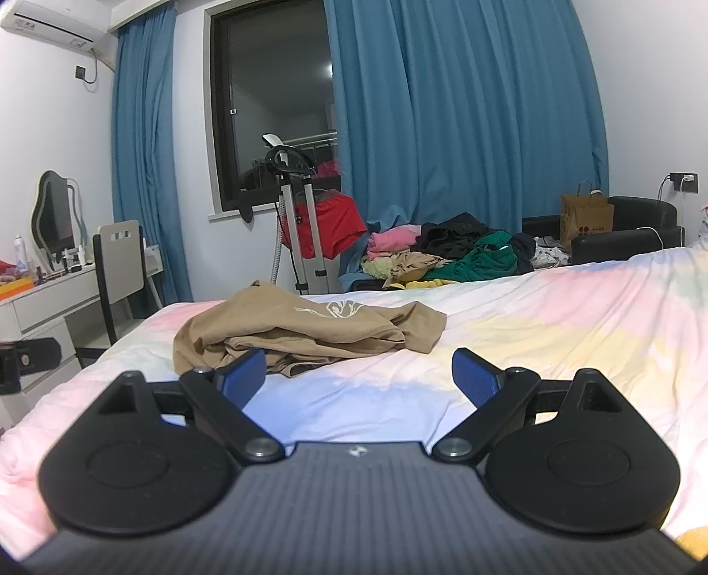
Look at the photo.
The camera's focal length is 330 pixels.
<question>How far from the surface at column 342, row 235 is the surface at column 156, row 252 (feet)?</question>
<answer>3.7 feet</answer>
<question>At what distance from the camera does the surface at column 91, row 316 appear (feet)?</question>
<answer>4.2 feet</answer>
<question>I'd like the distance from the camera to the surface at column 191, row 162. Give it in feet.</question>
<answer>5.6 feet</answer>
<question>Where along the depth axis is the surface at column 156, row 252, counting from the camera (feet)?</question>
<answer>5.3 feet</answer>
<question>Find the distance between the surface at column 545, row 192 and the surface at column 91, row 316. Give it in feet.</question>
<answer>8.3 feet</answer>
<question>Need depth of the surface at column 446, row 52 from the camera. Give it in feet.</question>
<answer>4.7 feet</answer>
